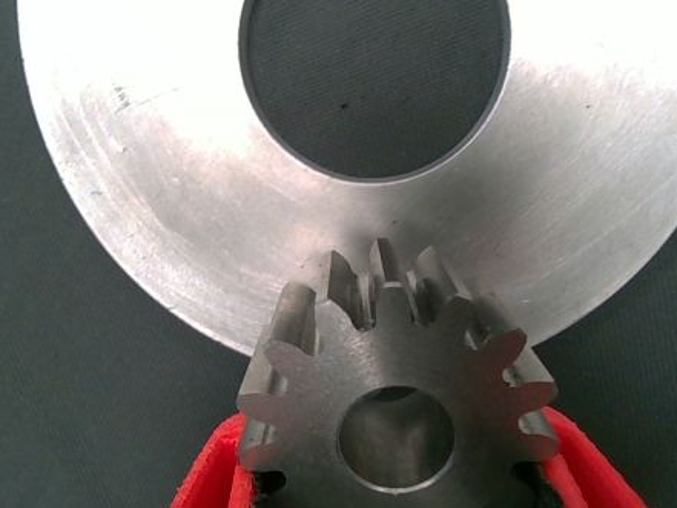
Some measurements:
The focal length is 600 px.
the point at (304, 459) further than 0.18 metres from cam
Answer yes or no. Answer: no
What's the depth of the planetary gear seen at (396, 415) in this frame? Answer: Estimated at 0.087 metres.
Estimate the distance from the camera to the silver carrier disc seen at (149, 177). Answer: Close to 0.125 metres.
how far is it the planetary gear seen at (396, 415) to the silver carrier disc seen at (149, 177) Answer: approx 0.073 metres
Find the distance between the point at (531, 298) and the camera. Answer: Looks like 0.127 metres.
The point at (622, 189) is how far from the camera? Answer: Approximately 0.120 metres.
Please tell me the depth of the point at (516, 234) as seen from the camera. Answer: 0.123 metres, roughly.
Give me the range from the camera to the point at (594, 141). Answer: Looks like 0.118 metres.
